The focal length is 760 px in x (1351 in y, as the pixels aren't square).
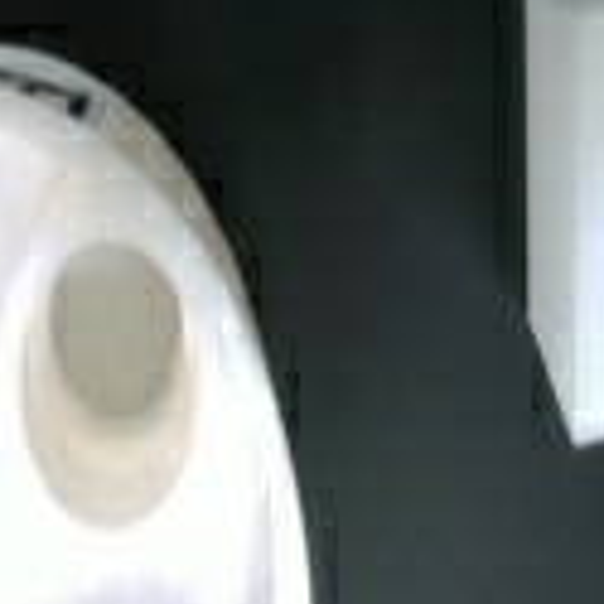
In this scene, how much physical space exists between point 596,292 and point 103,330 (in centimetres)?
7.8

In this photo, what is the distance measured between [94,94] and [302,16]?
38 millimetres

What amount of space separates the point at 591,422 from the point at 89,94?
0.268ft

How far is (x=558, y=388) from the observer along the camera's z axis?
0.412ft

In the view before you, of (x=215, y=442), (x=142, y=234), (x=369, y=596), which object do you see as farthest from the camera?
(x=369, y=596)

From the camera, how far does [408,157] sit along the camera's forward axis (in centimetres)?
14.3

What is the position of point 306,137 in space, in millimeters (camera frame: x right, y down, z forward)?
(1, -17, 139)

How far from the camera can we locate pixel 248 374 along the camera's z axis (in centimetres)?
11.1

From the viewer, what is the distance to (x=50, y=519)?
0.435 feet

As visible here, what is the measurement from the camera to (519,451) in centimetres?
15.5

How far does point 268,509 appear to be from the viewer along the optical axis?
124 mm

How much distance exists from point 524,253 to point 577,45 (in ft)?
0.143

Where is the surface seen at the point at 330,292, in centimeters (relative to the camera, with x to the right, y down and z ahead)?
(0.5, -0.1, 14.4)

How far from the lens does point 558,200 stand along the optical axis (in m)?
0.123

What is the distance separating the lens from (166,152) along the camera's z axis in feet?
0.422

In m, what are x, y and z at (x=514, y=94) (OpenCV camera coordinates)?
(0.039, -0.021, 0.145)

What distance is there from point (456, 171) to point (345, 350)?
28 millimetres

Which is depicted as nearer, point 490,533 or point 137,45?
point 137,45

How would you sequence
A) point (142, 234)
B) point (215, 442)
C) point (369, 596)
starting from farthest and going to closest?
point (369, 596) → point (215, 442) → point (142, 234)

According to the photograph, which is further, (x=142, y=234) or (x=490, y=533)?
(x=490, y=533)

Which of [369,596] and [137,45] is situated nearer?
[137,45]

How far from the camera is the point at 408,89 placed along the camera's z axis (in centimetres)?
14.1
